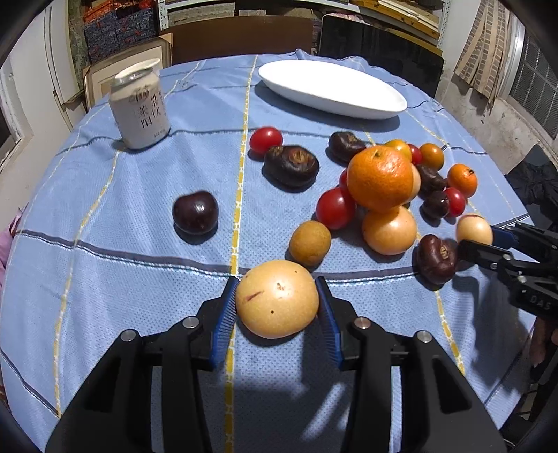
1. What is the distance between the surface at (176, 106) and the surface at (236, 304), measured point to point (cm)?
31.5cm or so.
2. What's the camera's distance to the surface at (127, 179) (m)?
Estimated at 0.179m.
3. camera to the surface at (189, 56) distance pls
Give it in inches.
Maybe 34.4in.
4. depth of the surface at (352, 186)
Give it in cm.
The surface at (352, 186) sits about 13.1cm away.
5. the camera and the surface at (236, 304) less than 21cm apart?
Yes.
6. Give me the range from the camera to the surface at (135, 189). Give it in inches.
Maybe 6.8in.
